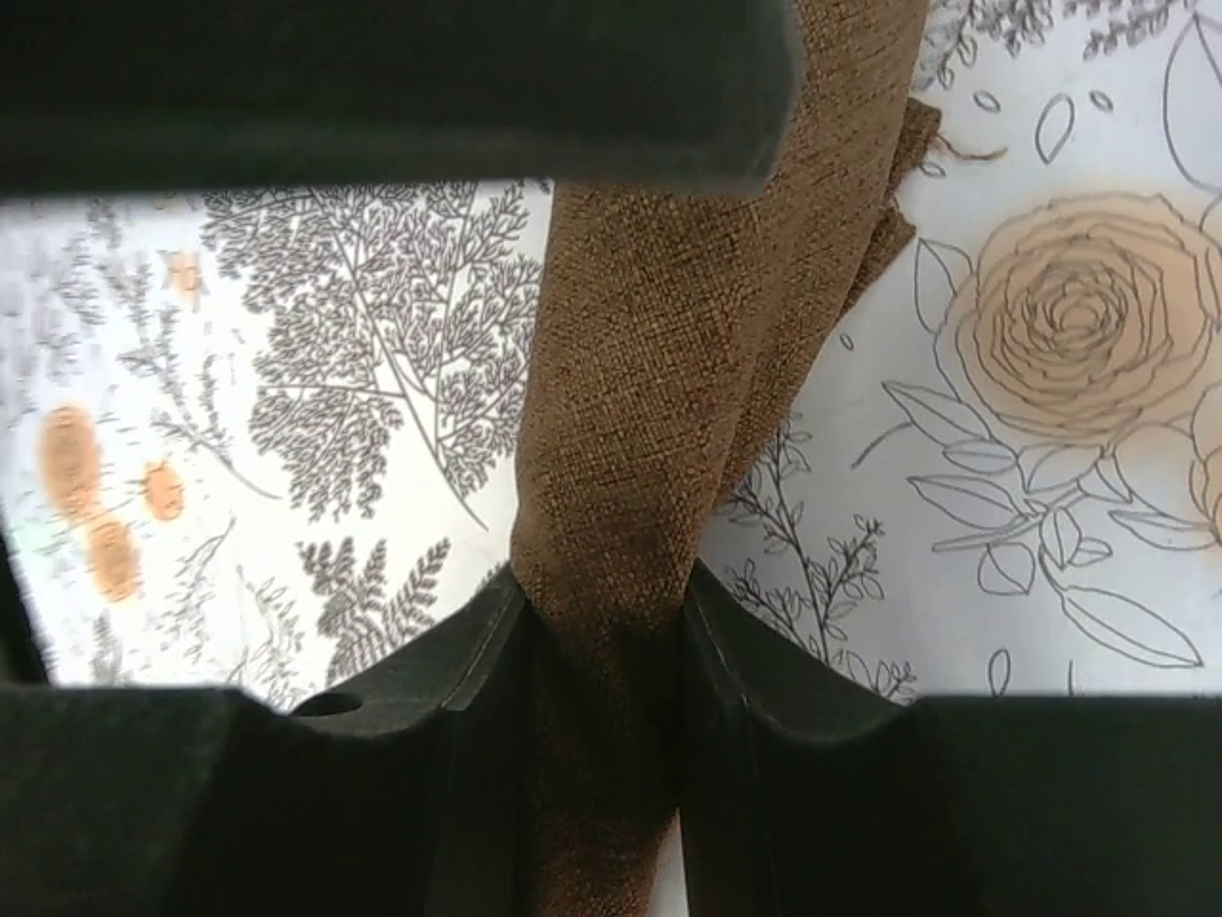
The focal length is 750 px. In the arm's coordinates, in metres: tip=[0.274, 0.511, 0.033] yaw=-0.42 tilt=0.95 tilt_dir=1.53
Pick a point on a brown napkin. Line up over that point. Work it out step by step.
Brown napkin: pixel (690, 310)
Going straight down, the gripper lands at: (628, 557)
Offset right in the picture: about 0.032 m
Offset up in the picture: about 0.042 m
Picture right, in the arm's axes = (cos(yaw), sin(yaw)) = (cos(-0.42), sin(-0.42)) = (0.913, -0.408)
Picture up, in the arm's axes = (-sin(yaw), cos(yaw)) = (0.408, 0.913)
Move = offset right * picture right + offset up * picture up = 0.032 * (0.913, -0.408) + 0.042 * (0.408, 0.913) = (0.046, 0.025) m
Target = tip + move = (0.274, 0.511) + (0.046, 0.025) = (0.320, 0.536) m
Distance to move = sqrt(0.046^2 + 0.025^2) = 0.052 m
Lined up before the move (within 0.02 m)? 0.052 >= 0.02, so no
